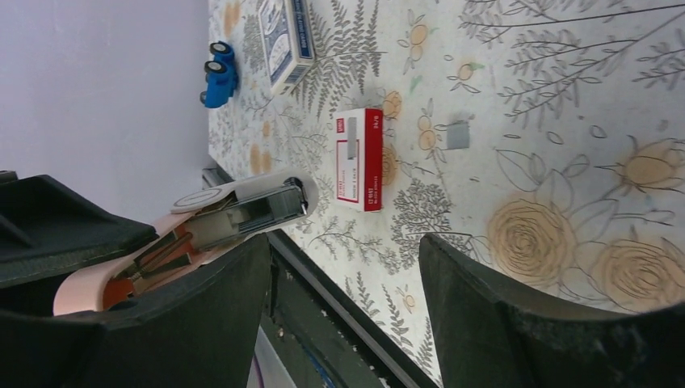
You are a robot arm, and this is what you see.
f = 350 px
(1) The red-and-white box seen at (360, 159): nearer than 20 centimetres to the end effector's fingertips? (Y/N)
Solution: Y.
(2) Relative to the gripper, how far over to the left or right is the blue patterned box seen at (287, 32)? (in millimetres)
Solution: Left by 50 millimetres.
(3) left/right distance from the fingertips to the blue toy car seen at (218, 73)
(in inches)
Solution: Left by 6.4 inches.
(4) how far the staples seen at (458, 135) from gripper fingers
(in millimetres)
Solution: ~85 millimetres.
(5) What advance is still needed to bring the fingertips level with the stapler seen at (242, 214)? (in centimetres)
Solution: ~1.5 centimetres.
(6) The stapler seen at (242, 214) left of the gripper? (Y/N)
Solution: Y.
